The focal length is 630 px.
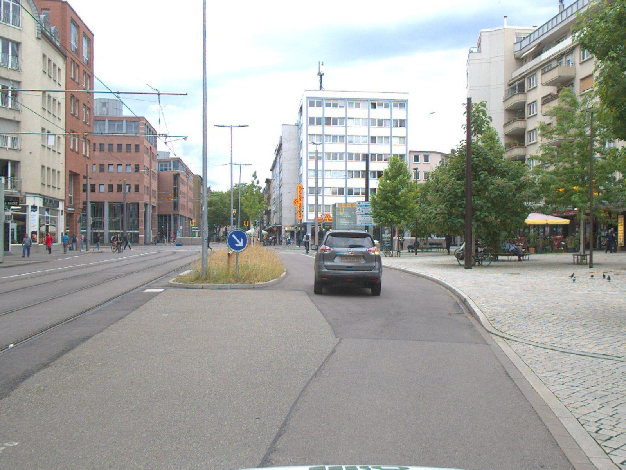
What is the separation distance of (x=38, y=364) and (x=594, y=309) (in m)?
10.4

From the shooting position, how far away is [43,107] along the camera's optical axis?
53.2m

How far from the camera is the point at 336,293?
1750cm

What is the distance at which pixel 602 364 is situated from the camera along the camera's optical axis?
763 cm

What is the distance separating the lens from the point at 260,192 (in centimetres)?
4886

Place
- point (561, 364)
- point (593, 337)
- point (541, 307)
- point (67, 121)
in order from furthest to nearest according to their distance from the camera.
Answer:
point (67, 121), point (541, 307), point (593, 337), point (561, 364)

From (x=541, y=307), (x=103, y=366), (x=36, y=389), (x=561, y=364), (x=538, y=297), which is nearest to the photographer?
(x=36, y=389)

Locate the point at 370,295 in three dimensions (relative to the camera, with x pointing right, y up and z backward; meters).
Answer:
(1.53, -1.54, -16.77)

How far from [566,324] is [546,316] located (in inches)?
38.1

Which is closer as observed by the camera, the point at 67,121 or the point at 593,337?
the point at 593,337

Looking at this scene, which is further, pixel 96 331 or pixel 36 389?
pixel 96 331

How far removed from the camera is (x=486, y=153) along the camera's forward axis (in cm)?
3162

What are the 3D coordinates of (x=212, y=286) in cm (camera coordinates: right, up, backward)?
(-284, -138, -1795)

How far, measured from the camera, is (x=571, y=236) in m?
49.4

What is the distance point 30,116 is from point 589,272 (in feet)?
142

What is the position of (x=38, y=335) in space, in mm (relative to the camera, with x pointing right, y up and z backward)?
(-4149, -1438, -9640)

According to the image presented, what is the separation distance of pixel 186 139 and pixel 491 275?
47.7 feet

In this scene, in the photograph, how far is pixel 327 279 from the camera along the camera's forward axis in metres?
16.0

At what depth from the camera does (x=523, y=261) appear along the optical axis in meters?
35.3

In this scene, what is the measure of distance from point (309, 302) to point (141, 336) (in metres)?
5.91

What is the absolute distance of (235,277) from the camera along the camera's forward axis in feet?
63.3

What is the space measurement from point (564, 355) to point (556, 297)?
298 inches

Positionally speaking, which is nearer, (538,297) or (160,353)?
(160,353)
